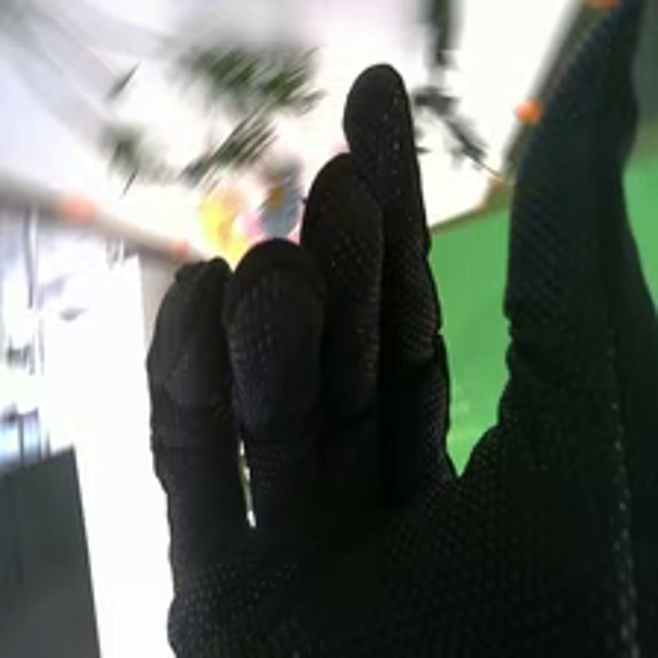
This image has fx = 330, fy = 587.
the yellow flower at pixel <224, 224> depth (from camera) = 10 inches
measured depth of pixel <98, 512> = 108 inches
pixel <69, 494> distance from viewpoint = 26 inches
